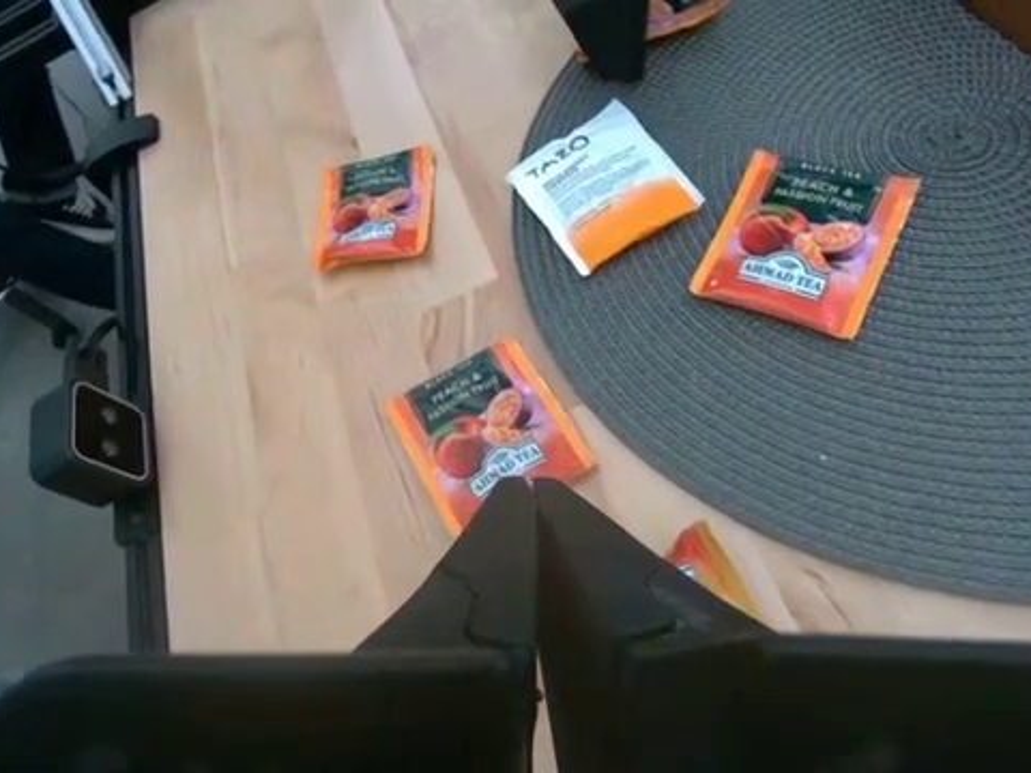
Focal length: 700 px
> If this photo were flipped vertically, top to bottom, would the orange sachet at column 486, row 430 be on the left or right side of the orange-red sachet at column 802, row 245?
left
> Which image direction, left or right, takes a centred tool toward the orange-red sachet at column 802, row 245?
right
> Going from the bottom of the image toward the top, which do you get to later: the orange sachet at column 486, row 430 or the orange-red sachet at column 802, row 245?
the orange-red sachet
